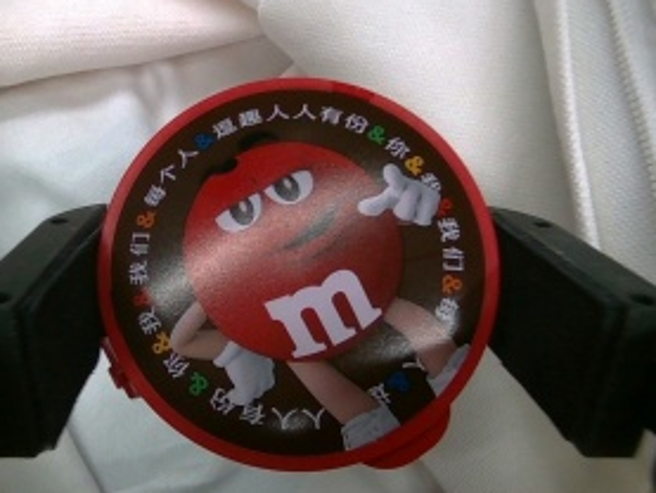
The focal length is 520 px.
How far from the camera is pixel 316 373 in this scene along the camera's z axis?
81 mm

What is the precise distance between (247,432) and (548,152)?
0.296ft

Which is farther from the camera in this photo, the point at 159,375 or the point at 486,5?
the point at 486,5

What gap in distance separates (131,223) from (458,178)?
0.179 feet

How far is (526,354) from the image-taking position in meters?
0.089

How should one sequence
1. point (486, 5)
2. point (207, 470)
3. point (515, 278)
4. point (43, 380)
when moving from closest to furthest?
point (43, 380) → point (515, 278) → point (486, 5) → point (207, 470)

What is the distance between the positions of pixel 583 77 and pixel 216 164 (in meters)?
0.077

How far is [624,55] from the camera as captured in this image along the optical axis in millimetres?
104

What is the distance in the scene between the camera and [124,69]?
0.521 feet

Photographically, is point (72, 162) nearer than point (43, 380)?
No

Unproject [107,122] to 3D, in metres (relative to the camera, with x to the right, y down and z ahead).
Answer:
(-0.070, -0.040, 0.156)

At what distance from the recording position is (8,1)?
138 millimetres

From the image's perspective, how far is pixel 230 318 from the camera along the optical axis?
0.267ft

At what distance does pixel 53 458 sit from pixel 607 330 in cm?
15.2

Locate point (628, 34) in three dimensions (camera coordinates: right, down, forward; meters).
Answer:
(0.056, -0.040, 0.104)

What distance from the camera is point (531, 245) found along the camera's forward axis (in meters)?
0.087

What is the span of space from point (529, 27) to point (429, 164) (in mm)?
60

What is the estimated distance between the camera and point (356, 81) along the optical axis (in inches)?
5.02

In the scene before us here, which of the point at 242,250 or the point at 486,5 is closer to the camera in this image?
the point at 242,250

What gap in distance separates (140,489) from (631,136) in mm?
152

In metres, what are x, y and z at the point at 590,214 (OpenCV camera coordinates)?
(0.050, -0.006, 0.106)

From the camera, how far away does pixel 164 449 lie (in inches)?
6.09

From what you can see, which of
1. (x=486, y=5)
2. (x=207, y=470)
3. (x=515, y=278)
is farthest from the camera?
(x=207, y=470)
